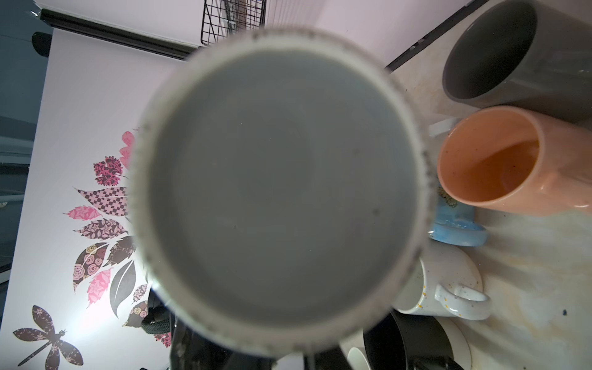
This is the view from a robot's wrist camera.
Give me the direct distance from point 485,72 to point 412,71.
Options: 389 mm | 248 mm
248 mm
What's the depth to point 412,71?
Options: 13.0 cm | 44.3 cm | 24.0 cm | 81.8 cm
44.3 cm
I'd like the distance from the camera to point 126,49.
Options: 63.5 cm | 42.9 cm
63.5 cm
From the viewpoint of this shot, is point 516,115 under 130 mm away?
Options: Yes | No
No
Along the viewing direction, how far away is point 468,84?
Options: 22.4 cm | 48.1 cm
22.4 cm
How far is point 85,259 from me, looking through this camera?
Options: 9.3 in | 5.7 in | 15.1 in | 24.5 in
24.5 in
